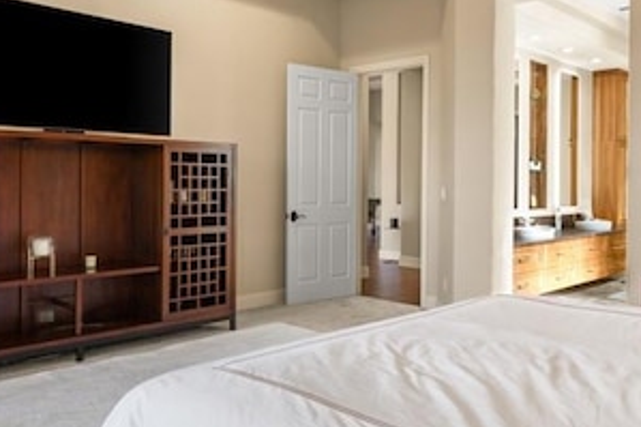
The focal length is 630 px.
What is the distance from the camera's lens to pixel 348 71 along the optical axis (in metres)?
6.36

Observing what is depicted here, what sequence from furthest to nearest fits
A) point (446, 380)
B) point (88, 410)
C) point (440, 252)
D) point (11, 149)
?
1. point (440, 252)
2. point (11, 149)
3. point (88, 410)
4. point (446, 380)

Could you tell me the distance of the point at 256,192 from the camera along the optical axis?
5.84 meters

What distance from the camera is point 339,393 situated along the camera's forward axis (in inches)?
58.5

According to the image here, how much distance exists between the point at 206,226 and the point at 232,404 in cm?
358

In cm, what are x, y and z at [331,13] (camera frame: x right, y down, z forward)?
(12, -206, 640)

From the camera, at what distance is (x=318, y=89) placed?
604 cm

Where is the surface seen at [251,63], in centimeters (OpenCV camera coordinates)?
(-61, -138, 573)

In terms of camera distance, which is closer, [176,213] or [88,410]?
[88,410]

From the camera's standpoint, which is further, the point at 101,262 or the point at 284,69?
the point at 284,69

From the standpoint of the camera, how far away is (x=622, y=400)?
56.9 inches

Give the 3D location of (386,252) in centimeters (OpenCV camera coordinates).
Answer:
(99, 54, 925)

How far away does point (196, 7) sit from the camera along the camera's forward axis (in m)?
5.31

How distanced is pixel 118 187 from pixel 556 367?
3890mm

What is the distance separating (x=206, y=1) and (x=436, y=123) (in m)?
2.31

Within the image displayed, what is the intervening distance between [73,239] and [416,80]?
17.3 ft

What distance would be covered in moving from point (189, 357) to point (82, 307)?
2.89ft

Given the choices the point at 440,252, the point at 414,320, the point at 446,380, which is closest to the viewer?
the point at 446,380

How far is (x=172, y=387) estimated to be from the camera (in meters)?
1.55

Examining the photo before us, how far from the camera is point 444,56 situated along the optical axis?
5.22 metres

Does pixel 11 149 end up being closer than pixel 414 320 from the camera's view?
No

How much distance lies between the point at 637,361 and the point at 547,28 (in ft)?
16.4

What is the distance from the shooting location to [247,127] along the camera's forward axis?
5740 millimetres
